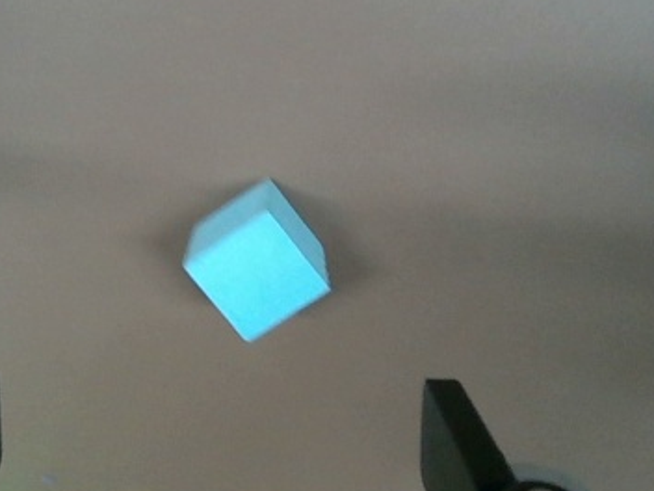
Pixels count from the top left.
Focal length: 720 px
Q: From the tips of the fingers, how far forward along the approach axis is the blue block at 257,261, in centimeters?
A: 22.8 centimeters
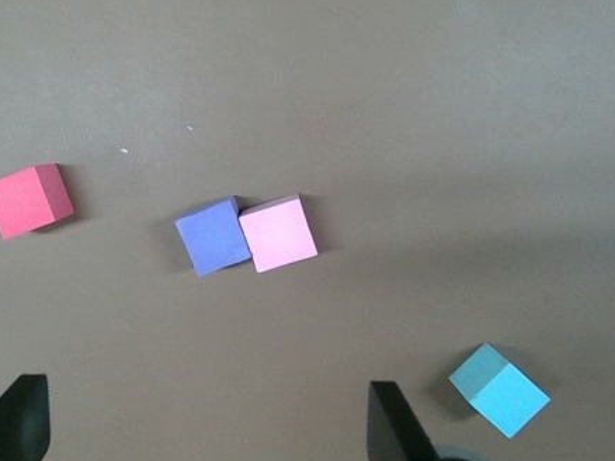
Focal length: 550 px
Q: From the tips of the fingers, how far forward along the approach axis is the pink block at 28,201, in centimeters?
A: 39.0 centimeters
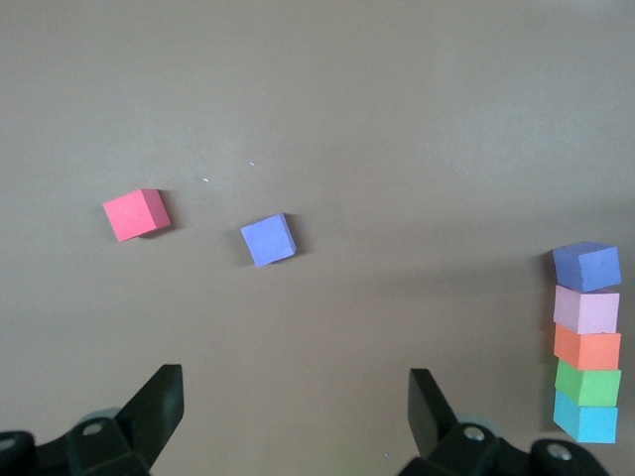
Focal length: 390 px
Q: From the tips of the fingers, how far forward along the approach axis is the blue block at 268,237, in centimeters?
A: 39.3 centimeters
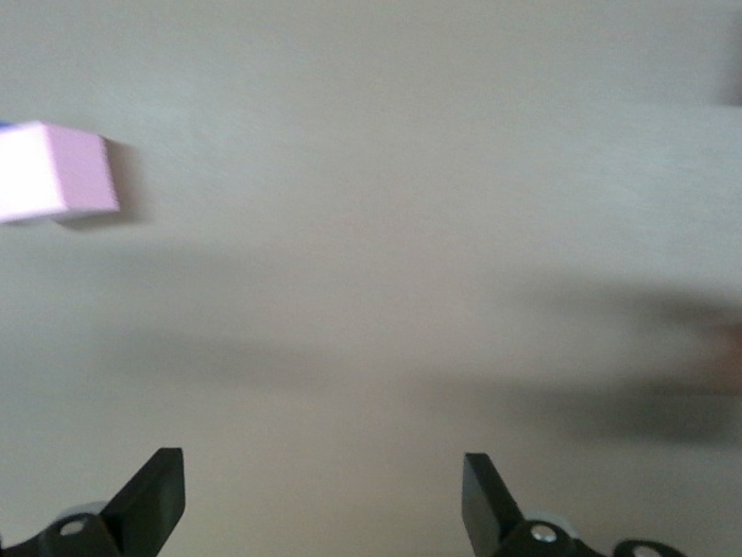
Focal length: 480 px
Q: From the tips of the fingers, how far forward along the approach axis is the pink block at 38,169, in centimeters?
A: 17.5 centimeters
